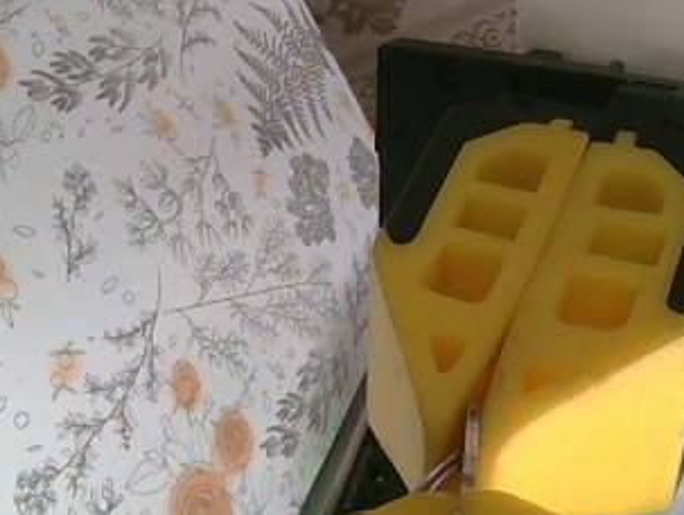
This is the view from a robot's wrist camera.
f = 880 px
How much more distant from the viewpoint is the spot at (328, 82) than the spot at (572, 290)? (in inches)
~19.8 inches.
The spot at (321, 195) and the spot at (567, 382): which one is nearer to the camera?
The spot at (567, 382).
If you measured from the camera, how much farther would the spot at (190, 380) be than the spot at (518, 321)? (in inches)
~11.8 inches.
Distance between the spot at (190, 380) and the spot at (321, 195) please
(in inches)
~7.5 inches.
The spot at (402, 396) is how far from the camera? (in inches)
~4.7 inches.
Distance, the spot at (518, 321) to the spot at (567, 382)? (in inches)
~0.5 inches.
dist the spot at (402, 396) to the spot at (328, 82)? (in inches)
~20.7 inches.
